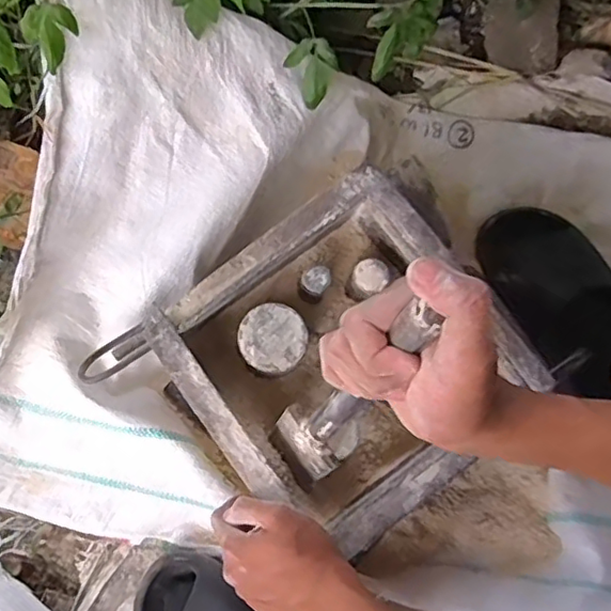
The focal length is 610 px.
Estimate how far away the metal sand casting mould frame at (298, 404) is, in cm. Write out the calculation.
Edge pixels: (78, 372), (554, 383)
Real size ≈ 40.5 cm
Size in the image = √((554 - 78)² + (383 - 372)²) = 476 px
Depth = focal length × real size / size in the image = 610 × 40.5 / 476 = 51.9 cm
